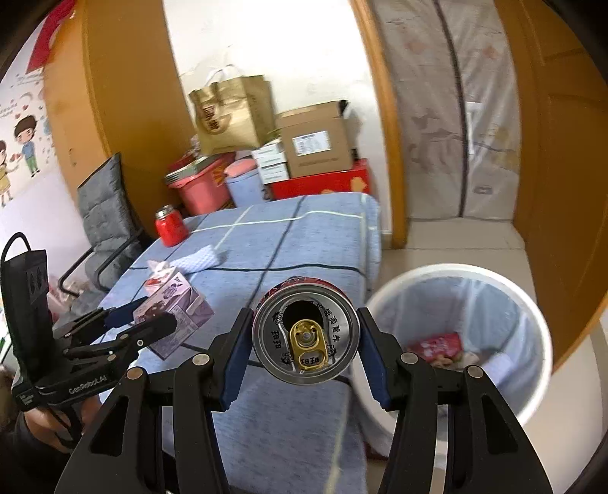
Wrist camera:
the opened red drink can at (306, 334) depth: 100 mm
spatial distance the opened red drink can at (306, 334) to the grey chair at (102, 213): 896 mm
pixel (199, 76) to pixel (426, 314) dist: 1353 mm
